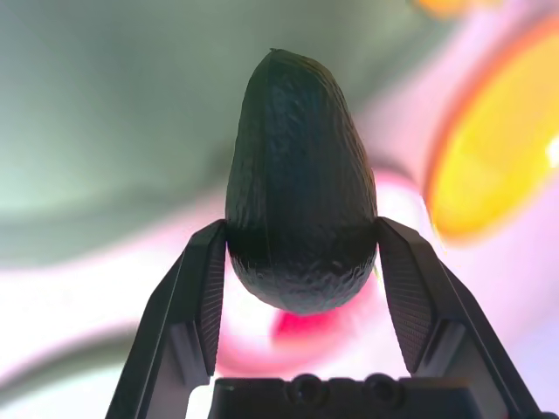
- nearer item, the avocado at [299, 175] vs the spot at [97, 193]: the avocado at [299, 175]
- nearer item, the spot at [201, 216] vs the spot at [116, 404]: the spot at [116, 404]
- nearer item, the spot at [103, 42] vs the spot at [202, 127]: the spot at [103, 42]
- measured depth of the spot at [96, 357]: 21.4 centimetres
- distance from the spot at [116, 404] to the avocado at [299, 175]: 7.3 centimetres
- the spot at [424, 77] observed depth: 22.9 centimetres
